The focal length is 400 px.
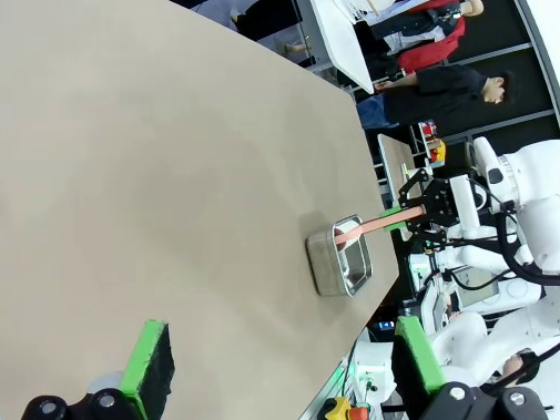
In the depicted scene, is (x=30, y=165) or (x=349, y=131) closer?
(x=30, y=165)

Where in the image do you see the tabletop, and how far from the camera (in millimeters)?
(124, 166), 357 millimeters

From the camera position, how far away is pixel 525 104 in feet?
13.378

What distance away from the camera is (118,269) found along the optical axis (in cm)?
32.2

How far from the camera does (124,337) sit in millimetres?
309

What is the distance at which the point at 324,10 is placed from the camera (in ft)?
4.338

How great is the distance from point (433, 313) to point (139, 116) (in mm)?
2299

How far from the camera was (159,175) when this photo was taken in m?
0.395

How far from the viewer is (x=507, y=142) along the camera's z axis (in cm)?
424.7

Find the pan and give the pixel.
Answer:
(342, 262)

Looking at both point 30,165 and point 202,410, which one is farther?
point 202,410

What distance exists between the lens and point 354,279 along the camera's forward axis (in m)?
0.758

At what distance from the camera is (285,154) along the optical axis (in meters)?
0.676

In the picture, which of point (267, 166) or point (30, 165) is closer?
point (30, 165)

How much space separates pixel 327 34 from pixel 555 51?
4.053 m

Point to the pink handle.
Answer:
(359, 231)

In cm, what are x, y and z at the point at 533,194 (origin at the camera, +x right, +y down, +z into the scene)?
(40.1, -2.6, 55.0)

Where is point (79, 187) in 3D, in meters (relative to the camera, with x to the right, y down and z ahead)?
(-0.166, -0.019, 0.306)

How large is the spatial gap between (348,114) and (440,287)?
1896mm

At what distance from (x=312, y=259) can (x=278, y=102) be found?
11.21 inches
